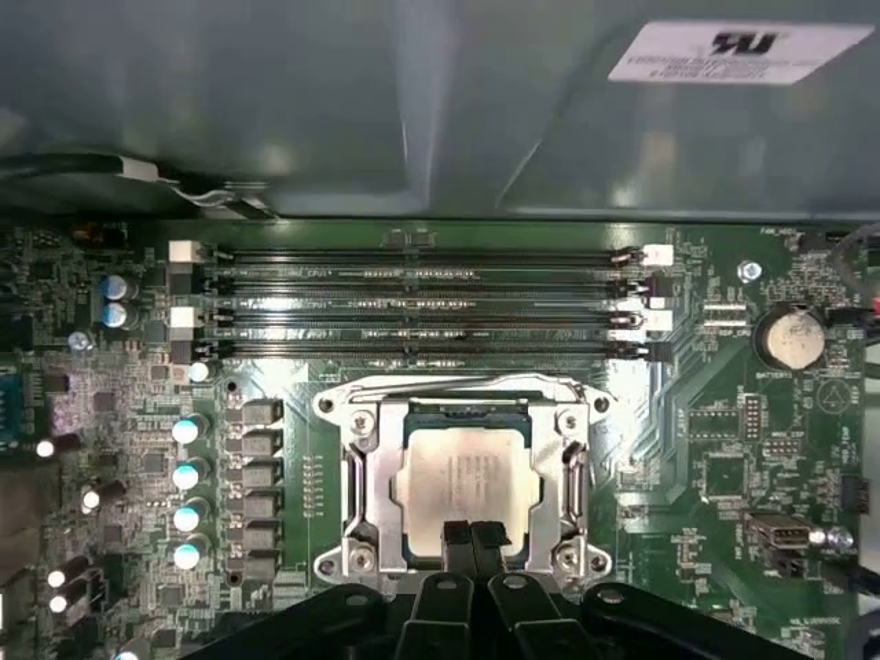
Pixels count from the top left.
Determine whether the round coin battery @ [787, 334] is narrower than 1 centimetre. No.
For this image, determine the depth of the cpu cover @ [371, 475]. 18.1 centimetres.
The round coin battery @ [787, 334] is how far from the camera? 18.5 centimetres.
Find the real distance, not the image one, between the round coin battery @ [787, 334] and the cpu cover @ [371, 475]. 14.9 centimetres.
